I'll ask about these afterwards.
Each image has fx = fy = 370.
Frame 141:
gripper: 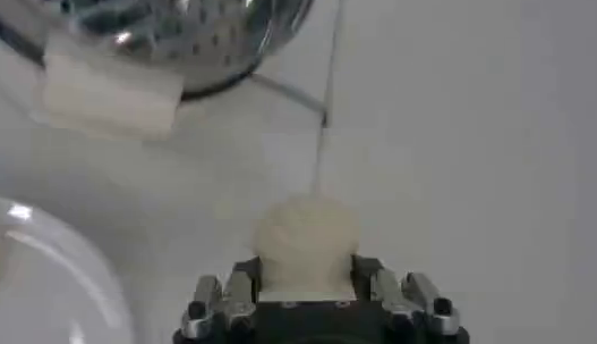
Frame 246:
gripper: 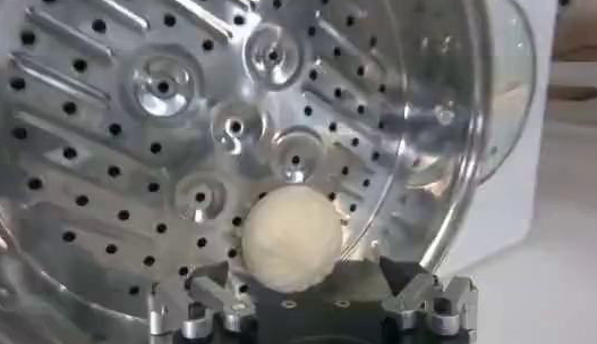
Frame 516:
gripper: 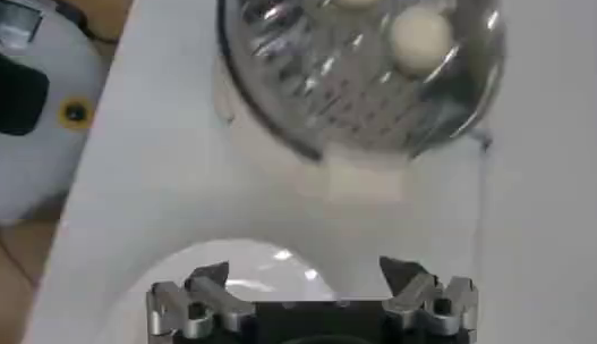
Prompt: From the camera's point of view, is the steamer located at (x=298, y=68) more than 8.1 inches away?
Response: yes

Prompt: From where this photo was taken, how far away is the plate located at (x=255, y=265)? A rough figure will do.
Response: 18 inches

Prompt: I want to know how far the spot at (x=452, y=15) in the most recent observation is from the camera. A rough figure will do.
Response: 17 inches

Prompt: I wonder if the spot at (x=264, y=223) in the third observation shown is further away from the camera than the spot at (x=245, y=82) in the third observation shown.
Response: yes

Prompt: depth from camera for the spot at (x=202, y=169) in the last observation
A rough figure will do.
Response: 19 inches

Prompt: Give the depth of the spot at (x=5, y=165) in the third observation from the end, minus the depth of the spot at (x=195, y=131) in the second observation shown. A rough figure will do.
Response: 5 inches

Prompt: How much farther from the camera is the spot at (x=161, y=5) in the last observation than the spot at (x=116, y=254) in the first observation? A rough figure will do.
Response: 5 inches

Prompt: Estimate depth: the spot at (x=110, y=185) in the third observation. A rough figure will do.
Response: 18 inches

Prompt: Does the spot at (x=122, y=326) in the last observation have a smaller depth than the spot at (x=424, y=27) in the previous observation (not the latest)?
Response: no

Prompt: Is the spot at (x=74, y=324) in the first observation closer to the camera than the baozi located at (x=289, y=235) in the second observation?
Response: no

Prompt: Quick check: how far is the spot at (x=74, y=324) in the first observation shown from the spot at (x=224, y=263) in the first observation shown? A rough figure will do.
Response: 7 inches

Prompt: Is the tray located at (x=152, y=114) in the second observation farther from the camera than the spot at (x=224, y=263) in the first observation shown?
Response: no

